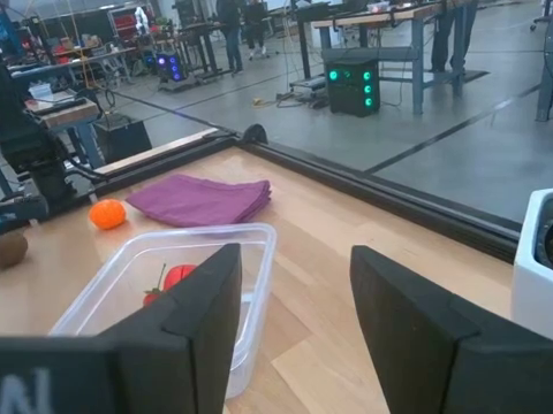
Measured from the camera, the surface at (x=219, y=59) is 4.87 metres away.
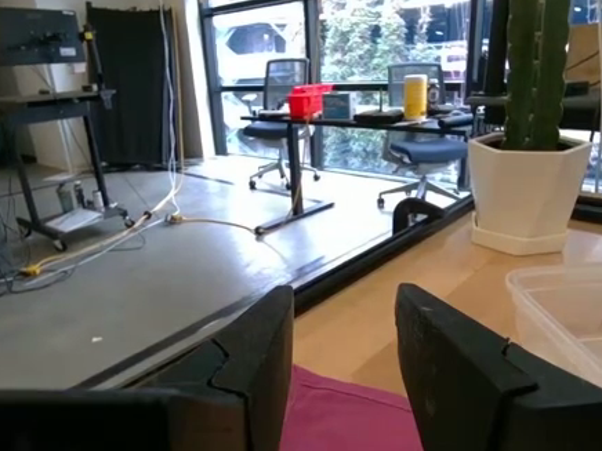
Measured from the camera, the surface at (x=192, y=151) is 4.47 metres away.
